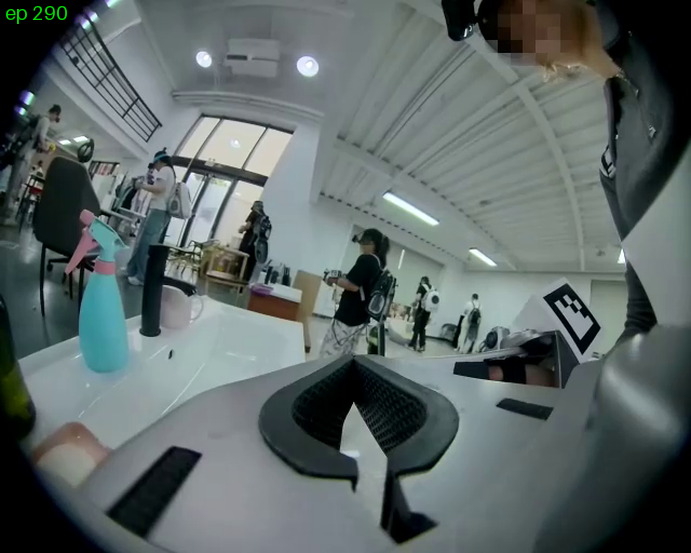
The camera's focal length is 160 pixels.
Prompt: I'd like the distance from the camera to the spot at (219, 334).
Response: about 0.34 m

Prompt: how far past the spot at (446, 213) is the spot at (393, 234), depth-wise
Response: about 1.86 m

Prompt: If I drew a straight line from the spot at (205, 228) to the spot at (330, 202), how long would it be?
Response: about 3.25 m

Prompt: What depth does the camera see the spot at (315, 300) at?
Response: about 3.77 m

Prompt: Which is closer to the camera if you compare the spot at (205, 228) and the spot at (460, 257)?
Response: the spot at (205, 228)

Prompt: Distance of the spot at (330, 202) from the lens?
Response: about 3.93 m

